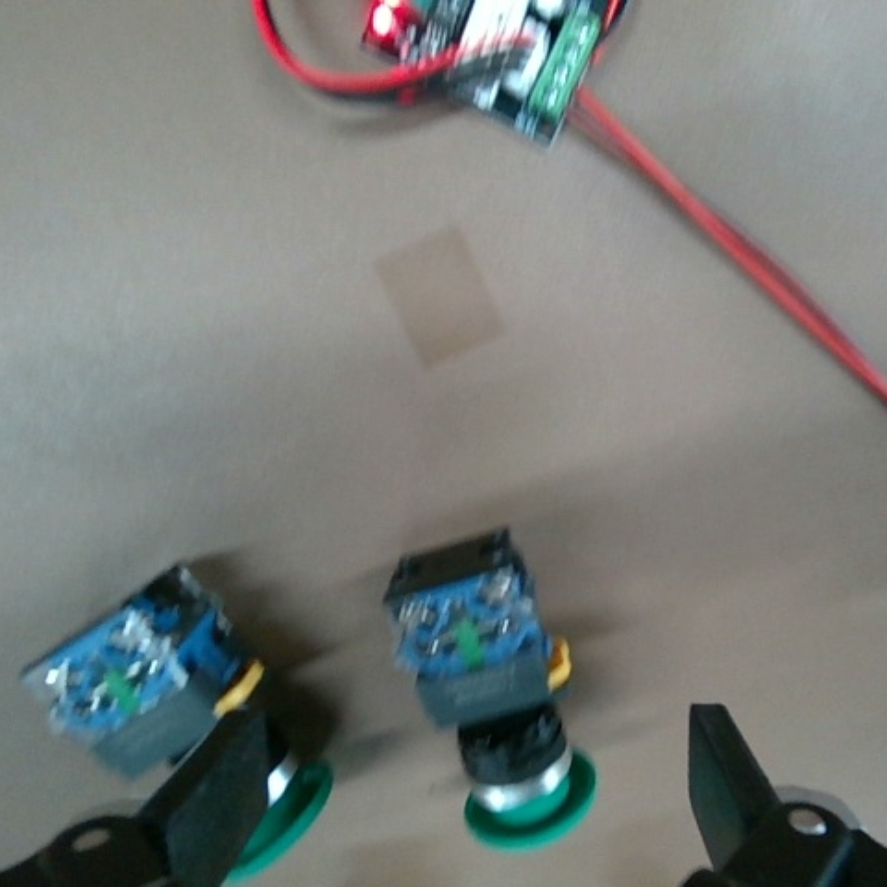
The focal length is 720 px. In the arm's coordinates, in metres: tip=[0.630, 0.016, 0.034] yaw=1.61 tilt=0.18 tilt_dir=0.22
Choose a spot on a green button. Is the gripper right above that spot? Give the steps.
Green button: at (479, 688)
Spot straight below the gripper: (483, 675)
Gap right in the picture ≈ -0.002 m
Gap up in the picture ≈ -0.004 m
Picture right, in the arm's axes = (cos(yaw), sin(yaw)) = (cos(1.61), sin(1.61)) = (-0.039, 0.999)
Picture up, in the arm's axes = (-sin(yaw), cos(yaw)) = (-0.999, -0.039)
Move = gap right × picture right + gap up × picture up = -0.002 × (-0.039, 0.999) + (-0.004) × (-0.999, -0.039) = (0.004, -0.002) m
Goal = tip + move = (0.630, 0.016) + (0.004, -0.002) = (0.634, 0.014) m
Length of the move = √(0.004² + (-0.002)²) = 0.004 m
Lined up (within 0.02 m)? 0.004 < 0.02, so yes
